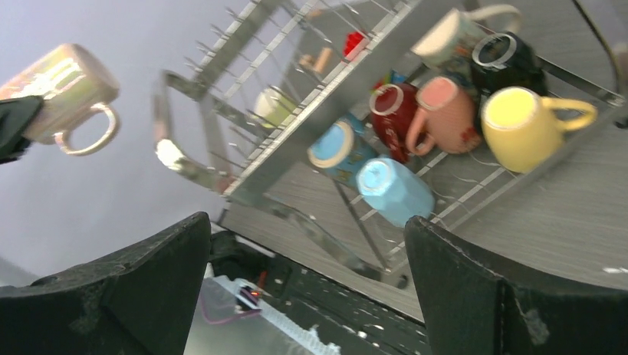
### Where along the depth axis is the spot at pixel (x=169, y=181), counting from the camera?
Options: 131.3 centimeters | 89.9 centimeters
89.9 centimeters

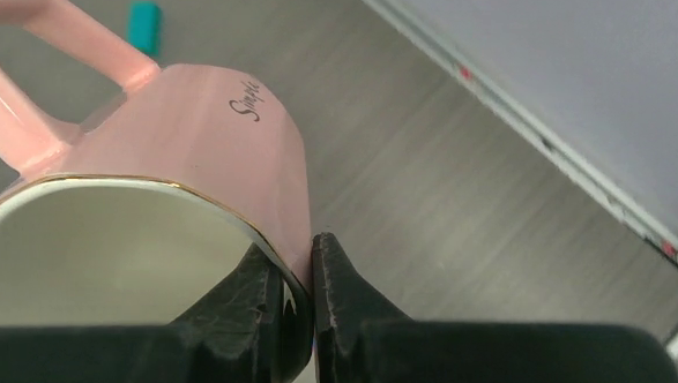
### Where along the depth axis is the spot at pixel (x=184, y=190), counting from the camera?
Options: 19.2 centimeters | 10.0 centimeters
10.0 centimeters

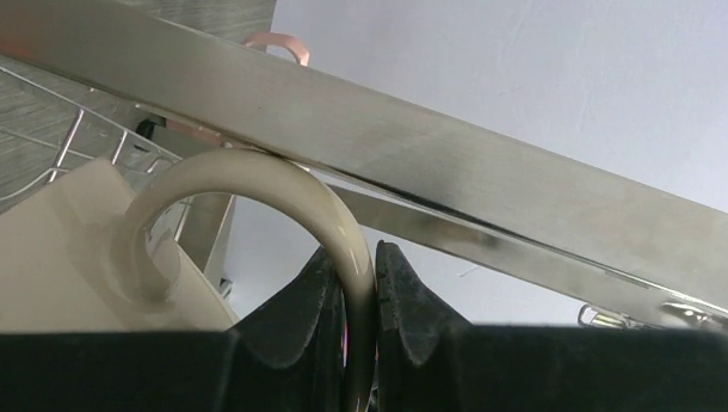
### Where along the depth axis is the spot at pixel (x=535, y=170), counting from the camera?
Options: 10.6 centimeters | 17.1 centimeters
10.6 centimeters

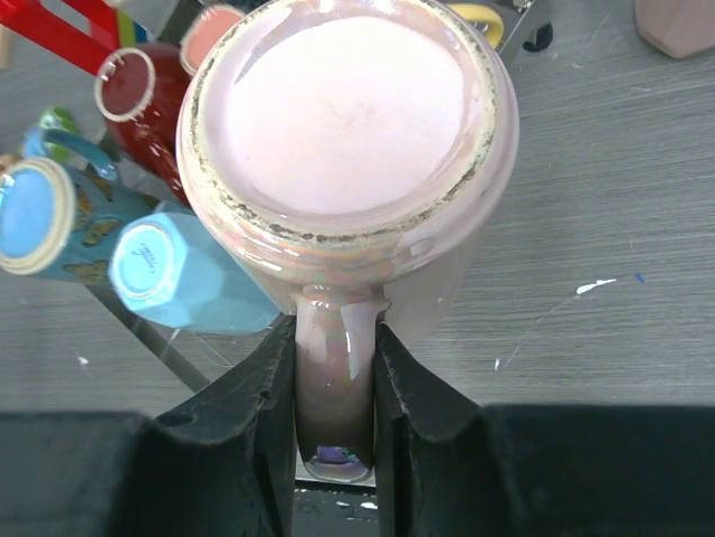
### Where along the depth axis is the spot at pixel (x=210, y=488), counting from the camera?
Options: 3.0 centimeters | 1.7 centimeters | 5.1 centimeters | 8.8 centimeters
5.1 centimeters

